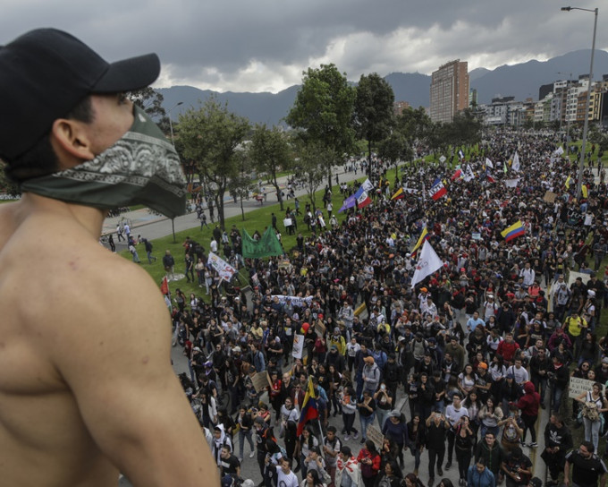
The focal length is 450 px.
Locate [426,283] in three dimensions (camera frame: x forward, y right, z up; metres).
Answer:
(18.23, 4.95, -1.60)

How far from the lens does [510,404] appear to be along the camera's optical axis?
9.29 m

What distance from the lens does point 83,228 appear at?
1.03 meters

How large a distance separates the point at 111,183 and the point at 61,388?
460mm

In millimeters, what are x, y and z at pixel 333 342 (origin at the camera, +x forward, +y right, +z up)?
(13031, 836, -2841)

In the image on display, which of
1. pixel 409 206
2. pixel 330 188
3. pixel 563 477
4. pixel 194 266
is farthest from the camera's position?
pixel 330 188

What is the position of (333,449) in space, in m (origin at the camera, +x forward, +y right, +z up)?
(8.49, 0.54, -3.86)

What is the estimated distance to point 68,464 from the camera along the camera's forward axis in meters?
1.06

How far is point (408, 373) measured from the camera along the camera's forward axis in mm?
12469

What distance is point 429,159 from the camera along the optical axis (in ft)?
255

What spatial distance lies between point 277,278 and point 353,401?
396 inches

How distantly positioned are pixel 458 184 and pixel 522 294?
25.6 meters

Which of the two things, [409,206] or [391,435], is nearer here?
[391,435]

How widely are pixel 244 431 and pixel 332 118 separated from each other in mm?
35277

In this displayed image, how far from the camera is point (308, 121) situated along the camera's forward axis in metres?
42.4

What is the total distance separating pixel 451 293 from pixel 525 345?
4256mm

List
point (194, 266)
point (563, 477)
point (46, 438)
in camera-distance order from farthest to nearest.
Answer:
point (194, 266), point (563, 477), point (46, 438)

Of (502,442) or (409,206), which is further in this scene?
(409,206)

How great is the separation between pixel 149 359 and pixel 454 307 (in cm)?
1603

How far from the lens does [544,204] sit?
91.7 ft

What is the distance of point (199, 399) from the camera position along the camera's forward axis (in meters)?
10.5

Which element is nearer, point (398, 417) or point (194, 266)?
point (398, 417)

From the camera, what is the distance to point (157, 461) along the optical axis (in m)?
0.90
